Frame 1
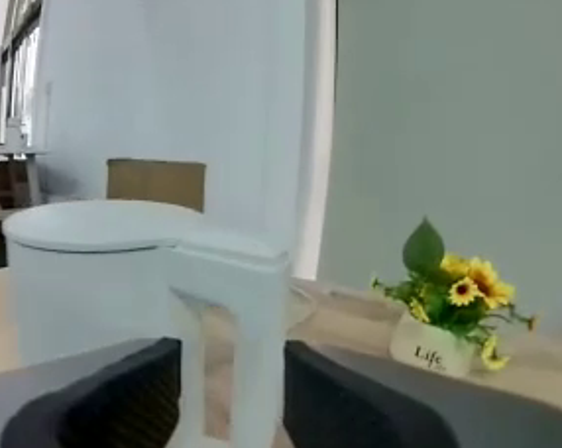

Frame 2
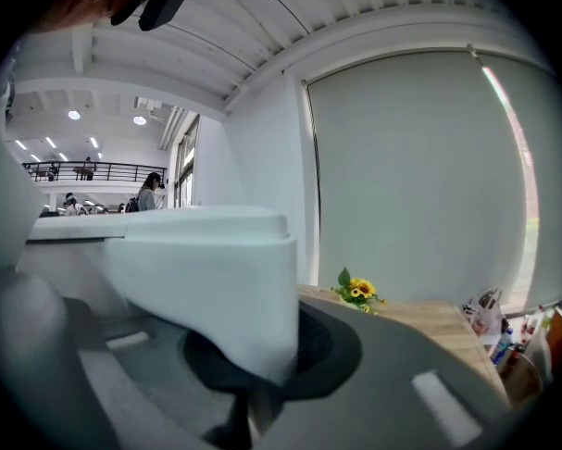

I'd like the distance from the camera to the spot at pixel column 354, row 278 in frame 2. Around 532mm.
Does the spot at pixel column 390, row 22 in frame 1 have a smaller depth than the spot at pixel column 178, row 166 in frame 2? Yep.
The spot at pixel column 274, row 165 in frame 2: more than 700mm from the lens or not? Yep.
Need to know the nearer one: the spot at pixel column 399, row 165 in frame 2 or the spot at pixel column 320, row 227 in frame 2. The spot at pixel column 399, row 165 in frame 2.
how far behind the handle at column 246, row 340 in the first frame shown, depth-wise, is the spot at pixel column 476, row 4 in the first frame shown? Around 512mm.
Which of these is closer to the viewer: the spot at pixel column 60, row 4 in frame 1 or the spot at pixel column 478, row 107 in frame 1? The spot at pixel column 478, row 107 in frame 1.
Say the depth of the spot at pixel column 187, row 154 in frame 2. Around 3952mm.
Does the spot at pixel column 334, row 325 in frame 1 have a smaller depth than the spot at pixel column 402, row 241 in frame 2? Yep.
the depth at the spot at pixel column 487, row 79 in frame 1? Around 689mm.
